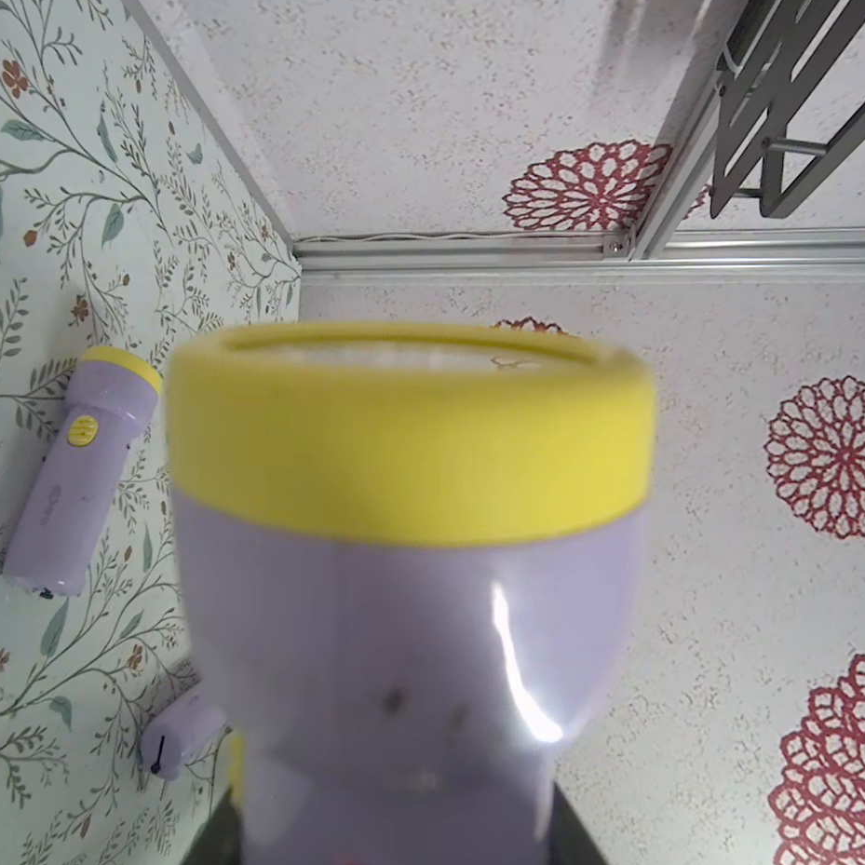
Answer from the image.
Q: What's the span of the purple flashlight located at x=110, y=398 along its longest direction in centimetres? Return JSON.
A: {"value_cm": 11.7}
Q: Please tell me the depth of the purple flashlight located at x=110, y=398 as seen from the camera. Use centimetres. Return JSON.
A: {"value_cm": 31.9}
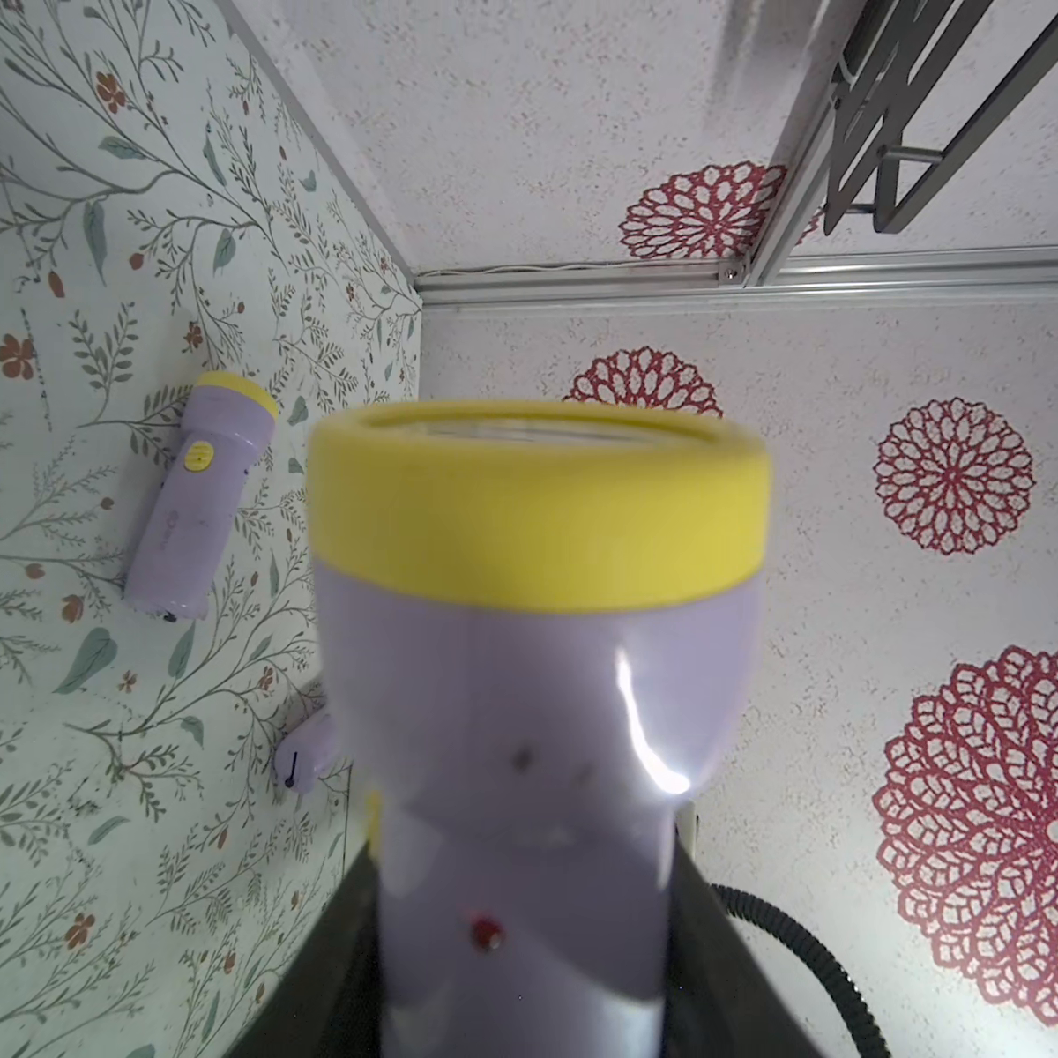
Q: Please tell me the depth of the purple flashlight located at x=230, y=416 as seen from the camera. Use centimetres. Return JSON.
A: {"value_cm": 30.4}
